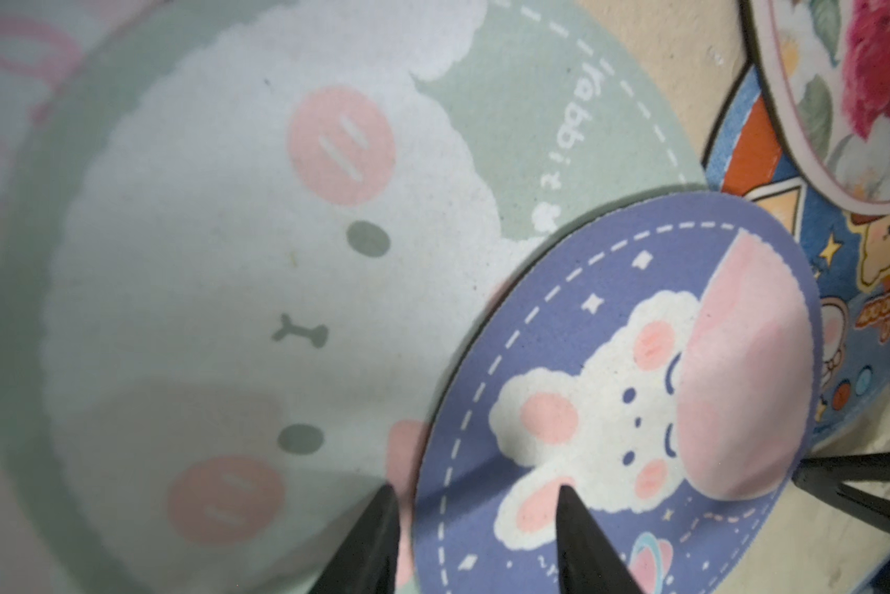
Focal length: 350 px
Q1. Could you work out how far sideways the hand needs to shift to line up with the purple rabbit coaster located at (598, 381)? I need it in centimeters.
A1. Best guess: 3.4 centimeters right.

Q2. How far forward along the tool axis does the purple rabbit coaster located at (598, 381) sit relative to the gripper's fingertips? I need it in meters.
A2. Approx. 0.027 meters.

